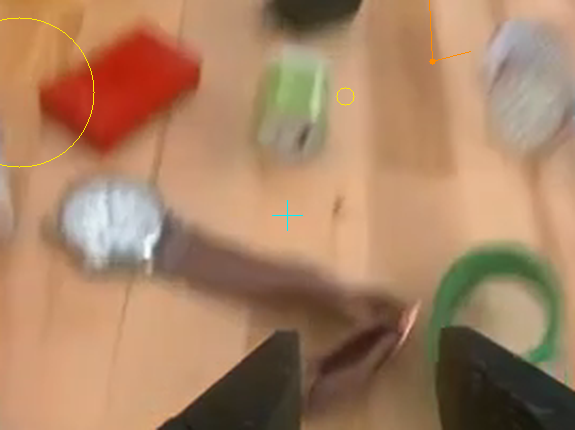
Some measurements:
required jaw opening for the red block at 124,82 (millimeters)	39
